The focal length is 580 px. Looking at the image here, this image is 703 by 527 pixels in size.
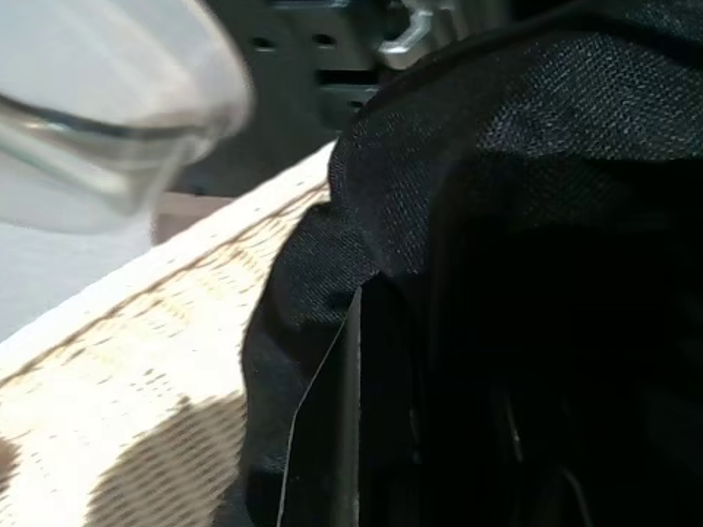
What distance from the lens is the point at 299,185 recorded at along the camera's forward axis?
10.63 inches

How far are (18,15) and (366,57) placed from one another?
14.5 cm

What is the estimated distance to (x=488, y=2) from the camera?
0.217 meters

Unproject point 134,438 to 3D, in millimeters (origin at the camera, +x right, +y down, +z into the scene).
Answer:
(-121, 97, 330)

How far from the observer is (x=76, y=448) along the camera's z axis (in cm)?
33.2

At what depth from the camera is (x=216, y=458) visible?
0.322 metres

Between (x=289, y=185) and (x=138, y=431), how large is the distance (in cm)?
16.9

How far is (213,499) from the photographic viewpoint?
31.6 centimetres

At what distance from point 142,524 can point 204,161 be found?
206mm

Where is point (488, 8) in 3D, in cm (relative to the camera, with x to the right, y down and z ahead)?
(5.5, -10.2, 22.0)

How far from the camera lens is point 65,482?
32.8 centimetres

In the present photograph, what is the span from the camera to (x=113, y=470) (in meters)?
0.327

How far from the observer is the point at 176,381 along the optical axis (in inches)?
13.16

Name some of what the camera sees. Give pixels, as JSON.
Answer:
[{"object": "cloth", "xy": [573, 214]}]
